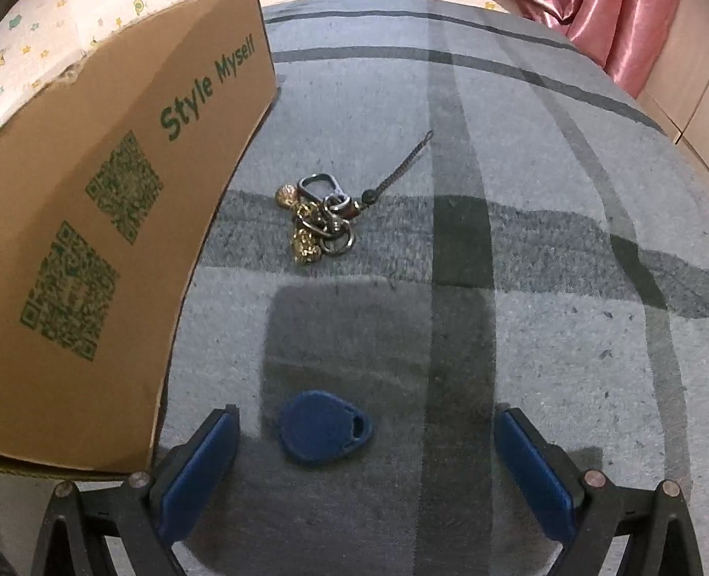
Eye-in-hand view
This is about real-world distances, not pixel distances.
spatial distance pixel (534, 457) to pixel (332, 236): 12 centimetres
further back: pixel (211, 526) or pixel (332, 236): pixel (332, 236)
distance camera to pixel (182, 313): 13 centimetres
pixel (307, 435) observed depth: 10 centimetres
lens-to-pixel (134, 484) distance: 6 centimetres
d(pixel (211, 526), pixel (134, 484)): 4 centimetres
